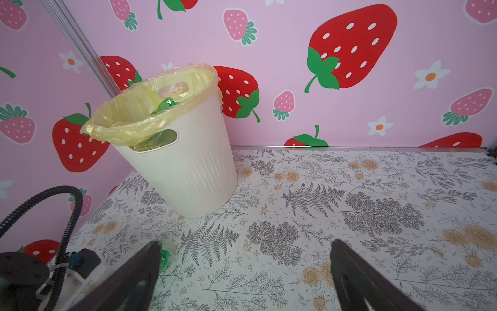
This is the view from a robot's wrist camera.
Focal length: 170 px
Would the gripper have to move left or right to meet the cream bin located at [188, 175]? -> Hmm, left.
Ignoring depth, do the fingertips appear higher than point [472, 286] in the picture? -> Yes.
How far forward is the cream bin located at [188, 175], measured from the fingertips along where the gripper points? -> Close to 0.258 m.
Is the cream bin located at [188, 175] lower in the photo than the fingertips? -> No.
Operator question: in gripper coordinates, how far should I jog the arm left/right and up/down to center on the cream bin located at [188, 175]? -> The gripper should go 0.121 m to the left and 0.127 m down.
